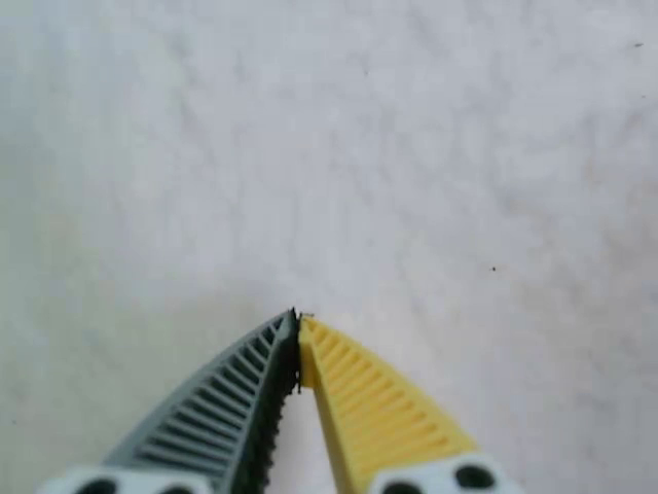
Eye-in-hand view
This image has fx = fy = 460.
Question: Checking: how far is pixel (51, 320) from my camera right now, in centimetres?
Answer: 15.2

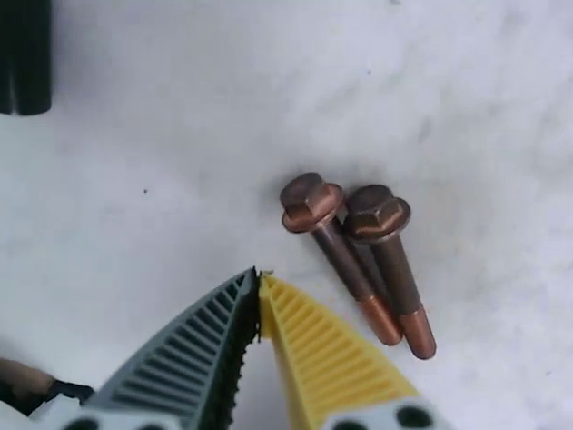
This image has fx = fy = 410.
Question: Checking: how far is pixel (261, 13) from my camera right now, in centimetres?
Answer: 11.9

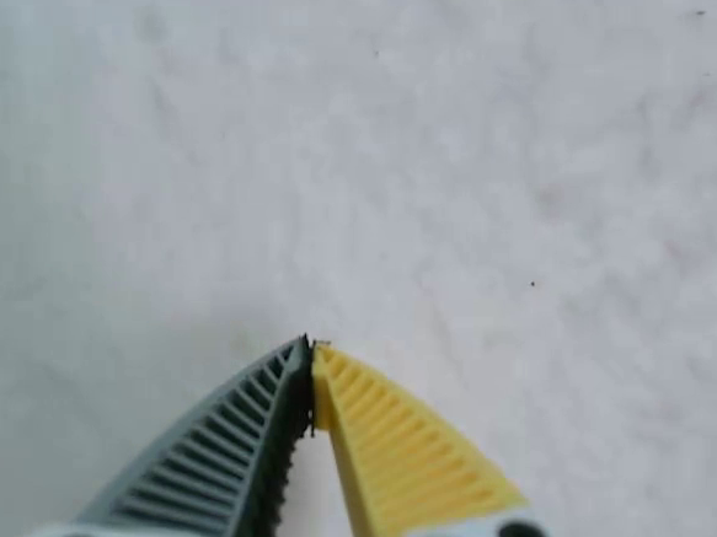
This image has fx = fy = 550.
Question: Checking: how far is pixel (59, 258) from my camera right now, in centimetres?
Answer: 15.4

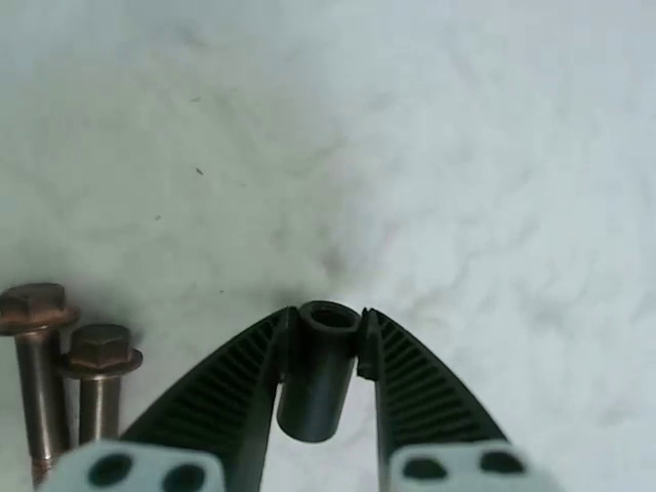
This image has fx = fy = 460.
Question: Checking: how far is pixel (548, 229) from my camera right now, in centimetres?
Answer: 16.0

